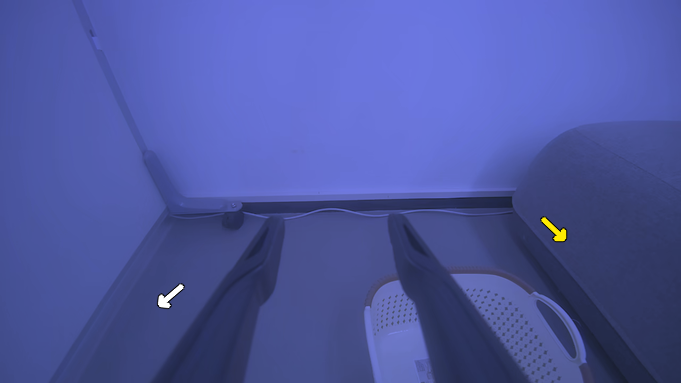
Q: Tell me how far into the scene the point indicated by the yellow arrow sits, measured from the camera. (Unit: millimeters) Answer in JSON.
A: {"answer_mm": 523}
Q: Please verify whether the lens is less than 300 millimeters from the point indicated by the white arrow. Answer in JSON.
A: {"answer": false}
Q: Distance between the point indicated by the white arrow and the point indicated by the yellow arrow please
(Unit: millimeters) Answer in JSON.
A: {"answer_mm": 909}
